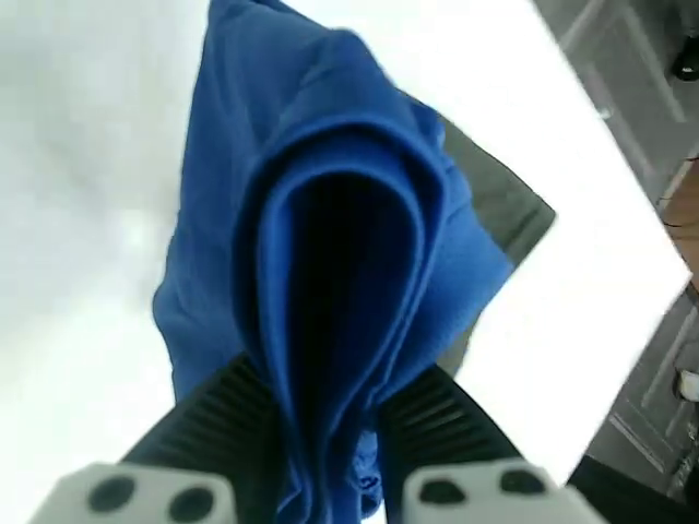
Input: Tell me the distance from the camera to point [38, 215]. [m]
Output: 0.248 m
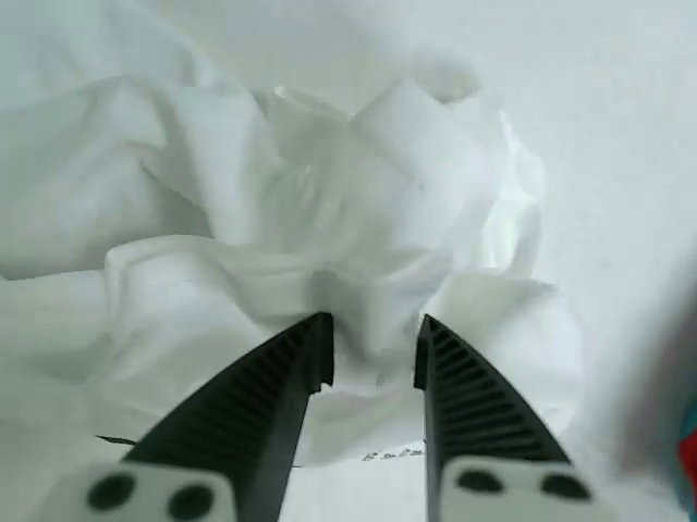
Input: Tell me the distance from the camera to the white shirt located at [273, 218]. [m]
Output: 0.155 m
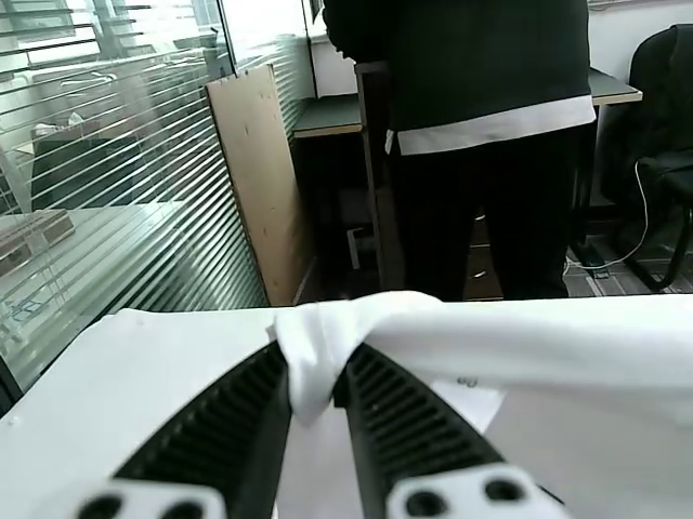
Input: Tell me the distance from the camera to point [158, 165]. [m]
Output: 1.066 m
